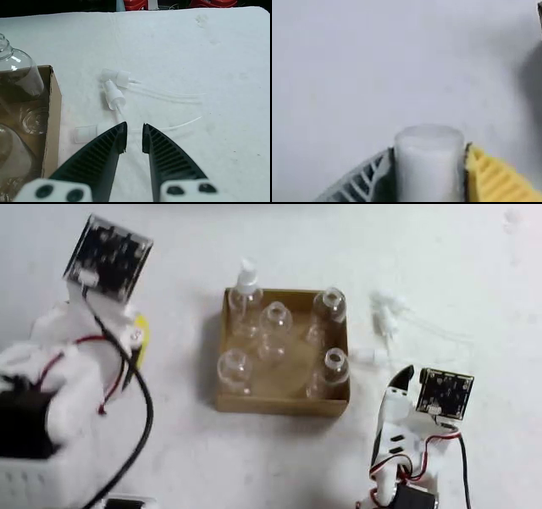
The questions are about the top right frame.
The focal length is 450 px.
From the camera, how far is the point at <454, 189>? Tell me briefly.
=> I'd estimate 12.6 centimeters.
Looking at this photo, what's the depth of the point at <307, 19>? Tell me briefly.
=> Looks like 44.0 centimeters.
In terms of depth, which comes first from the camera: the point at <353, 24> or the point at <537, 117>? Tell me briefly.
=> Pretty sure it's the point at <537, 117>.
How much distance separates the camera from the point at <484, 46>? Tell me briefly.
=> I'd say 37.4 centimeters.
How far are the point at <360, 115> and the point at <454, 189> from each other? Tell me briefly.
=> Just about 26.8 centimeters.
